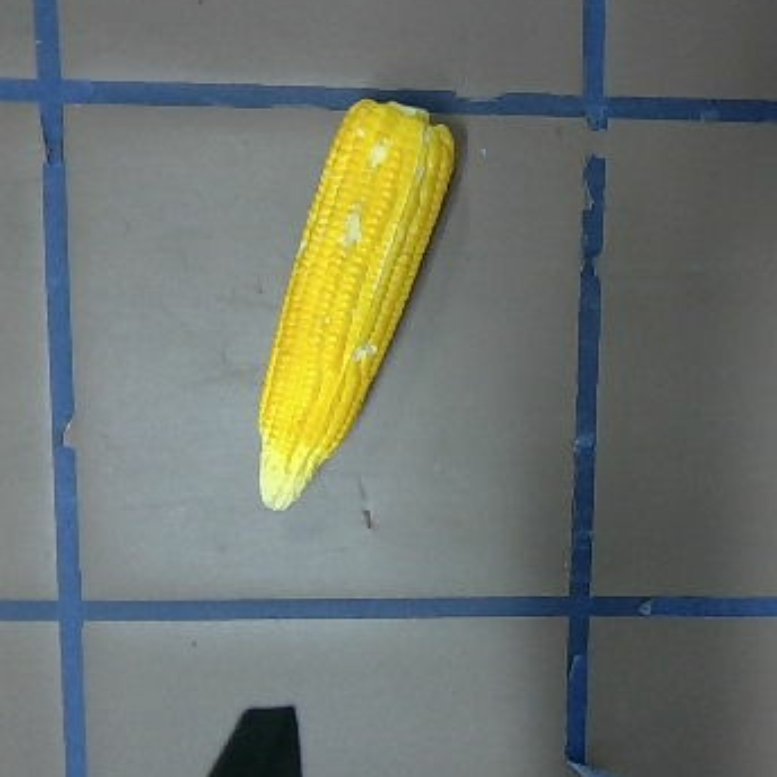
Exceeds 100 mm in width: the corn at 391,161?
No.

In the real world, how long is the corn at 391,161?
186 mm.

